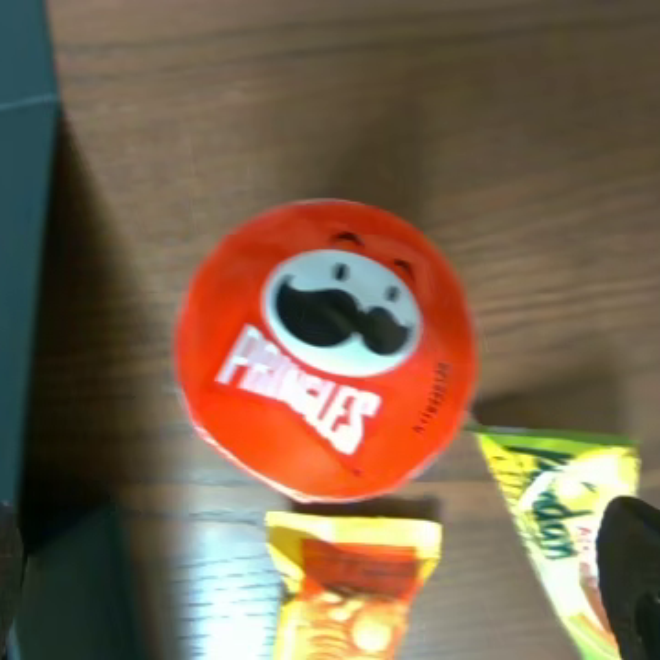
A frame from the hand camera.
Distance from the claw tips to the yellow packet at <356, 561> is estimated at 139 millimeters.
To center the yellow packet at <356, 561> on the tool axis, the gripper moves 20 millimeters to the right and 100 millimeters down.
